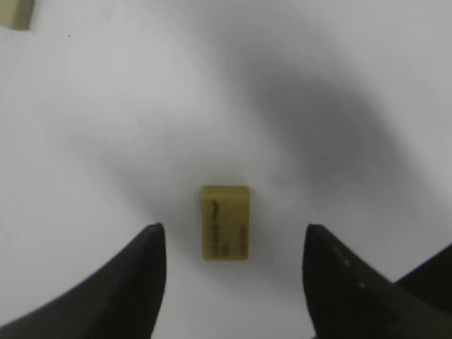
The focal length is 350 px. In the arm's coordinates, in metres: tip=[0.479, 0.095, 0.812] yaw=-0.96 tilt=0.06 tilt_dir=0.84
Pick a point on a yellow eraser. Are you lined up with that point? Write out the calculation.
Yellow eraser: at (227, 223)
Where the gripper would land: (232, 209)
Offset right in the image ≈ -0.003 m
Offset up in the image ≈ -0.006 m
Image right, in the arm's axes = (cos(yaw), sin(yaw)) = (cos(-0.96), sin(-0.96)) = (0.574, -0.819)
Image up, in the arm's axes = (-sin(yaw), cos(yaw)) = (0.819, 0.574)
Move = offset right * image right + offset up * image up = -0.003 * (0.574, -0.819) + (-0.006) * (0.819, 0.574) = (-0.007, -0.001) m
Target = tip + move = (0.479, 0.095) + (-0.007, -0.001) = (0.472, 0.094) m
Length of the move = sqrt((-0.007)^2 + (-0.001)^2) = 0.007 m
Lined up (within 0.02 m)? 0.007 < 0.02, so yes
